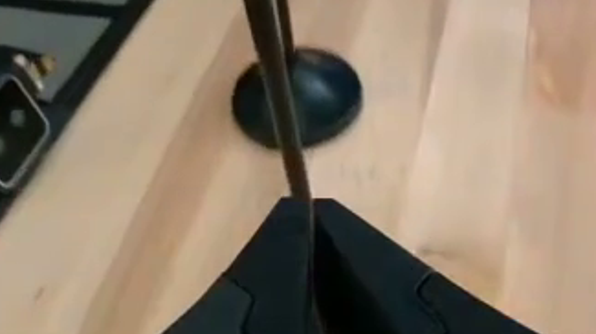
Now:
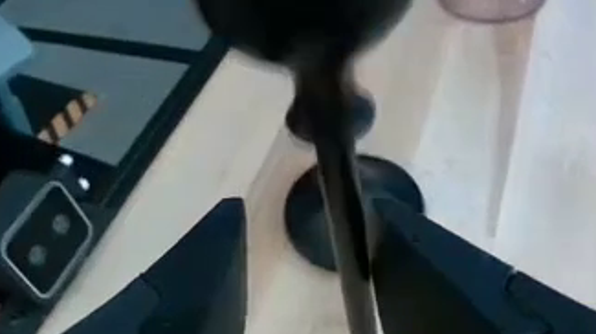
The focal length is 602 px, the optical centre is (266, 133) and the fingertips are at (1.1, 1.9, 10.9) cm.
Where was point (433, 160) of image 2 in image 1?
[371, 51]
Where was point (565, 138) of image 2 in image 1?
[491, 25]
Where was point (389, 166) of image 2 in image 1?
[330, 57]
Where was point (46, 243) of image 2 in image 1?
[4, 134]
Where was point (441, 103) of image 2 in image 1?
[378, 3]
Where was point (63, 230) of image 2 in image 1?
[20, 123]
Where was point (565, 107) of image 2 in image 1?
out of view
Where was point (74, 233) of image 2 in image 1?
[31, 128]
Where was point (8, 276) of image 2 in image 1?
out of view
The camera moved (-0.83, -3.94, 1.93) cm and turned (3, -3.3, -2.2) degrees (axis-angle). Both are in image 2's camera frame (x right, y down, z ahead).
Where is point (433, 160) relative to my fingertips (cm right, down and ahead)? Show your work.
In image 1: (371, 51)
Lens distortion: small
Corrected for the turn = (371, 51) rotated by (-3, 3.3, 2.2) degrees = (409, 87)
Parallax in y = 87 - 160 = -73 px
Pixels from centre = 87 - 133 = -46 px
Depth = (focal length * move down - pixels from centre * move ahead) / parallax = (602 * (-3.94) - (-46) * 1.93) / (-73) = (-2371.88 - (-88.78)) / (-73) = -2283.1 / (-73) = 31.3 cm
Right of the camera = (x - centre x) * depth / focal length = (433 - 266) * 31.3 / 602 = 8.7 cm
Down from the camera = (y - centre y) * depth / focal length = (160 - 133) * 31.3 / 602 = 1.4 cm
Offset = (right, down, depth) - fingertips = (8.7, 1.4, 31.3) - (1.1, 1.9, 10.9) = (7.6, -0.5, 20.4) cm
Would the fingertips close on that exact spot? no
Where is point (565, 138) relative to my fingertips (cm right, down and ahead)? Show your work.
In image 1: (491, 25)
Lens distortion: small
Corrected for the turn = (491, 25) rotated by (-3, 3.3, 2.2) degrees = (533, 65)
Parallax in y = 65 - 138 = -73 px
Pixels from centre = 65 - 133 = -68 px
Depth = (focal length * move down - pixels from centre * move ahead) / parallax = (602 * (-3.94) - (-68) * 1.93) / (-73) = (-2371.88 - (-131.24)) / (-73) = -2240.64 / (-73) = 30.7 cm
Right of the camera ≈ 15.4 cm
Down from the camera ≈ 0.3 cm
Offset = (right, down, depth) - fingertips = (15.4, 0.3, 30.7) - (1.1, 1.9, 10.9) = (14.3, -1.6, 19.8) cm
Would the fingertips close on that exact spot? no
